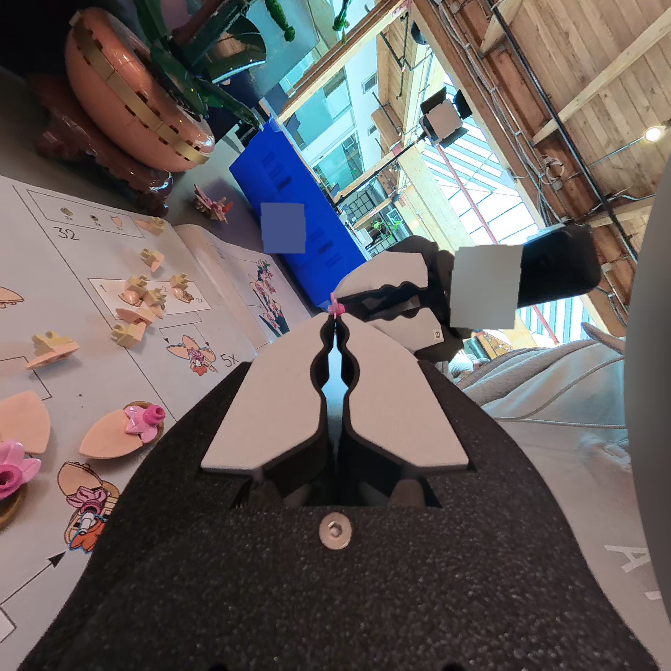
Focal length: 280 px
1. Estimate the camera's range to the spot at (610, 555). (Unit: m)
0.153 m.
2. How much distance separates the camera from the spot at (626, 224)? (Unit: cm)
303.8 cm.
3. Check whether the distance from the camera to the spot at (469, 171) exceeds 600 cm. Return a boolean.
False
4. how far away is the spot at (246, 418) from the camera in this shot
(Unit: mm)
75 mm.
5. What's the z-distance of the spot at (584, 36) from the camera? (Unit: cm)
253.4 cm.
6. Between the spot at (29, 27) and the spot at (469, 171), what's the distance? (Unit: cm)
578.5 cm.
